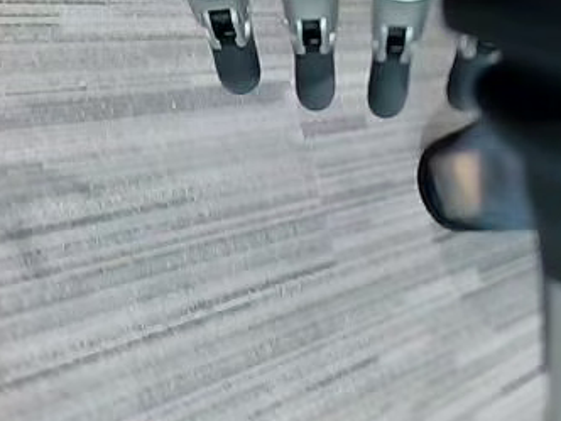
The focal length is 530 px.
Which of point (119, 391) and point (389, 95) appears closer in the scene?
point (389, 95)

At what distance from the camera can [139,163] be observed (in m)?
0.64

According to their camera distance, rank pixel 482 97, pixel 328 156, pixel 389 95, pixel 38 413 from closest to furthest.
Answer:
pixel 482 97 → pixel 389 95 → pixel 38 413 → pixel 328 156

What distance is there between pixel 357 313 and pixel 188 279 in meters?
0.23

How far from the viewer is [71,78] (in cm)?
62.4

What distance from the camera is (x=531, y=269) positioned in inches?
34.42

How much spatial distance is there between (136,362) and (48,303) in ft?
0.35

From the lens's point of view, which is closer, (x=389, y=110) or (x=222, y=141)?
(x=389, y=110)

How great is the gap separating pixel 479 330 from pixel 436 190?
23.9 centimetres

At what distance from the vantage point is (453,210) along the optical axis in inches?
30.83

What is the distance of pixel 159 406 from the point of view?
0.63 metres

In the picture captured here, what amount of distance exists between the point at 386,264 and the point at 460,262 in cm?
14.2

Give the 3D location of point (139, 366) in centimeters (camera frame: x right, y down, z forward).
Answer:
(-14.5, 16.6, 62.9)

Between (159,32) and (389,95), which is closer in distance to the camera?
(389,95)

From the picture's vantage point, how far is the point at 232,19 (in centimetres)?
15.3

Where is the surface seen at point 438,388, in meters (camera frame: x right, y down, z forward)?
(0.234, 0.265, 0.775)

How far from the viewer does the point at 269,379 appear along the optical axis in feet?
2.24

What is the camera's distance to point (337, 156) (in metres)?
0.74

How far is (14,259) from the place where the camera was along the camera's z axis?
59.5cm

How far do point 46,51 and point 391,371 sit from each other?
1.887 feet

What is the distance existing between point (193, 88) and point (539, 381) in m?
0.72

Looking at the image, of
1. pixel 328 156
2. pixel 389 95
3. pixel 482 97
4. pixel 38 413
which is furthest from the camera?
pixel 328 156

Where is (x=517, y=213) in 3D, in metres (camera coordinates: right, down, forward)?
(0.349, 0.007, 0.736)
